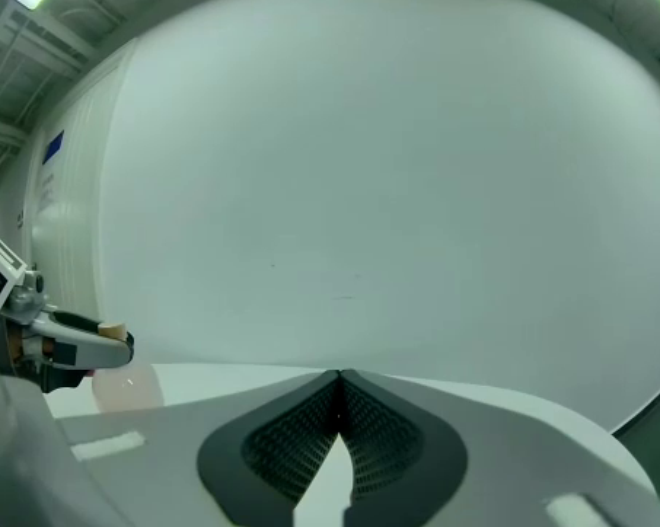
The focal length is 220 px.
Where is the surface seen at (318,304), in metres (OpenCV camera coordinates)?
(-0.027, 0.095, 0.501)

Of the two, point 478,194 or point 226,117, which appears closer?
point 478,194

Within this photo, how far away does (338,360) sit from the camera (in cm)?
49.6

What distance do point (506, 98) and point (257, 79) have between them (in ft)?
2.33

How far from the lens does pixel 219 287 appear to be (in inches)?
20.80

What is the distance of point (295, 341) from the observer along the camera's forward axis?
1.666 feet

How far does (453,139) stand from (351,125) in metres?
0.26

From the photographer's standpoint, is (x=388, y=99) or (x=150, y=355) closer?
(x=388, y=99)

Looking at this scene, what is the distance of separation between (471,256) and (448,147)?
0.27m

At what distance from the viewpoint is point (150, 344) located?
1.851ft

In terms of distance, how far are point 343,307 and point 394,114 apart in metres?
0.49

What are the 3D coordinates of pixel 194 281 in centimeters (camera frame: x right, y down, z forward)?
(-35.9, 4.6, 53.7)

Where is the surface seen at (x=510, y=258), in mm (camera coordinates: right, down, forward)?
(444, -15, 447)

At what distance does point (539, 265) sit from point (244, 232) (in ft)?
2.50

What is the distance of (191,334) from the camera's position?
54.3 centimetres

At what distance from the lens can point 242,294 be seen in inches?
20.50

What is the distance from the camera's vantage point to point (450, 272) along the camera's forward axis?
466mm

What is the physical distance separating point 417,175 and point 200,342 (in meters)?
0.70

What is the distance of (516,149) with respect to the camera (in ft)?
1.43

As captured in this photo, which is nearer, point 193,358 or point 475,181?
point 475,181

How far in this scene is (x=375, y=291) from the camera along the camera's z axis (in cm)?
48.6
